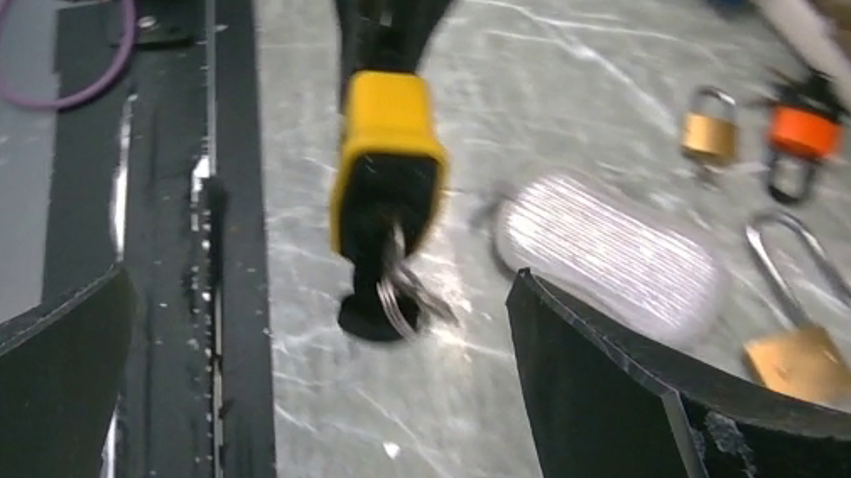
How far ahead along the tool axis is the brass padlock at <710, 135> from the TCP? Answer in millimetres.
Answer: 274
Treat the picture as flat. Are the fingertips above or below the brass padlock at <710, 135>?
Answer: below
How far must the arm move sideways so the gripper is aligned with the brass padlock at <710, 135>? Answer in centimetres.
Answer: right by 27.5
